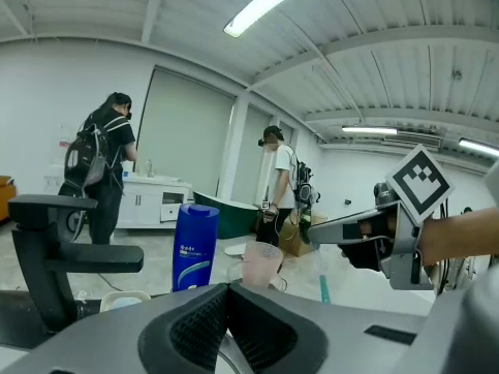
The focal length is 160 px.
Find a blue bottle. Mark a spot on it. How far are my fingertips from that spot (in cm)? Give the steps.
Where the fingertips would meet: pixel (237, 278), depth ≈ 11.0 cm
Blue bottle: pixel (194, 249), depth ≈ 19.4 cm
Ahead = object depth - fingertip depth = 19.4 - 11.0 = 8.4 cm
Right of the fingertips ≈ -4.9 cm
Down from the fingertips ≈ 0.1 cm
Total distance = sqrt(ahead^2 + right^2 + down^2) = sqrt(8.4^2 + (-4.9)^2 + 0.1^2) = 9.7 cm
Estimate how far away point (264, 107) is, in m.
2.916
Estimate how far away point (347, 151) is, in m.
3.719
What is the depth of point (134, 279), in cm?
117.6
